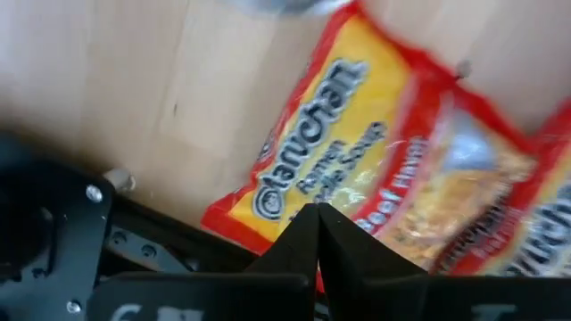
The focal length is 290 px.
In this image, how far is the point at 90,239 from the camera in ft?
0.606

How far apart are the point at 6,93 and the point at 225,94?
0.465 ft

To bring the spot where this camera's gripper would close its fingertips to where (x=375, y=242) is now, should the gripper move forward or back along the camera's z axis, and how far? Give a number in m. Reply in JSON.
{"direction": "back", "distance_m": 0.036}

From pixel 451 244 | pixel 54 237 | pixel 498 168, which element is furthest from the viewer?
pixel 54 237

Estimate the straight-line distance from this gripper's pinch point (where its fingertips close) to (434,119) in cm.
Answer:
6.5

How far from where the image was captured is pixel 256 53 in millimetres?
155

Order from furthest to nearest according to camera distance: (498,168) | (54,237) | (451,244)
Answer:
(54,237) → (451,244) → (498,168)

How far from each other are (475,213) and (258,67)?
0.137m

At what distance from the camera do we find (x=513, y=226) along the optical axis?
13.6 cm

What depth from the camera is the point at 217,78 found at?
162 millimetres

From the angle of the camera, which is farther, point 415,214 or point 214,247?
point 214,247

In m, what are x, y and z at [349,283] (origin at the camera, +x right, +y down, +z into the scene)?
(0.014, 0.027, 0.065)

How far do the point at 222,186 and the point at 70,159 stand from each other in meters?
0.106

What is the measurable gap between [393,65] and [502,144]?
0.204 feet

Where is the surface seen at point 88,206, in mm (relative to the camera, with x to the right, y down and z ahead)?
(-123, 26, 177)

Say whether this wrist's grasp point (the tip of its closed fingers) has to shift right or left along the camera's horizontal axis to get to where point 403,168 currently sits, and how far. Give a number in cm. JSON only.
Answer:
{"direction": "right", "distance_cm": 4.2}

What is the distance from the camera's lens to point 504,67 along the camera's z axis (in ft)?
0.474

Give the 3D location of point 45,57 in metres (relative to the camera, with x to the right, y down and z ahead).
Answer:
(-0.143, -0.063, 0.168)

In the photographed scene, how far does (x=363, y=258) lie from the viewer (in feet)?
0.212

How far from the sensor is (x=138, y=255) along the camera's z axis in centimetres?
18.7

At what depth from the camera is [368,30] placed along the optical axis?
117 millimetres

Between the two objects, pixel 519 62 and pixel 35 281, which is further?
pixel 35 281

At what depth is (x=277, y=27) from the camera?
0.149 m

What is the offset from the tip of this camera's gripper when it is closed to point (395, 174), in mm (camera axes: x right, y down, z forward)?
(39, -14, 22)

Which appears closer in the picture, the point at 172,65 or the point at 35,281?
the point at 172,65

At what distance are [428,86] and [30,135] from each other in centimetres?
24.0

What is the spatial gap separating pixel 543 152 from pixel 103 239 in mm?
247
